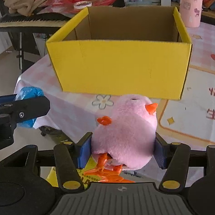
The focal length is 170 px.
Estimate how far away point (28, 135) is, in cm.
115.4
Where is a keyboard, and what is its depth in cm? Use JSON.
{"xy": [32, 21], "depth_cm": 74.9}
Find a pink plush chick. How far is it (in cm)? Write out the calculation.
Position in the image: (127, 133)
Opposite edges: (96, 127), (155, 136)
Size in the image = √((155 - 96)² + (136 - 127)²) = 60 px
Physical size ≈ 4.5 cm
Distance = focal length · physical size / size in the image = 170 · 4.5 / 60 = 12.8 cm
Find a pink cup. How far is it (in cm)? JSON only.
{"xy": [191, 5], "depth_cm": 50.5}
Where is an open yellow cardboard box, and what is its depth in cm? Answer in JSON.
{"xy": [120, 63], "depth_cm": 27.4}
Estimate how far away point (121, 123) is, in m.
0.121
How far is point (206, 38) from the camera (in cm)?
50.1
